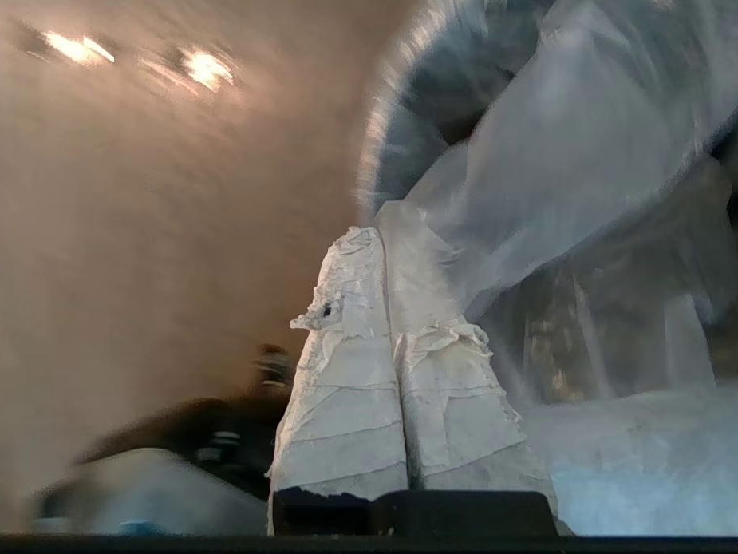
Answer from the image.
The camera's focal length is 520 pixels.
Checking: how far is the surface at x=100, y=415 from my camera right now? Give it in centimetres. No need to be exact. The camera is 84 cm from the surface at x=100, y=415.
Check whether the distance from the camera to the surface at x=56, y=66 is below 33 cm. No.
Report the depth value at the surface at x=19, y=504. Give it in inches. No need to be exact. Approximately 40 in.
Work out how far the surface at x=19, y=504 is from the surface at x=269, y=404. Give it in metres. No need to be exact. I'd say 0.89 m.
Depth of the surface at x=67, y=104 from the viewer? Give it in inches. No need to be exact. Its depth is about 26 in.
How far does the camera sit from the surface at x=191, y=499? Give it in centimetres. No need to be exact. I'd say 41 cm.
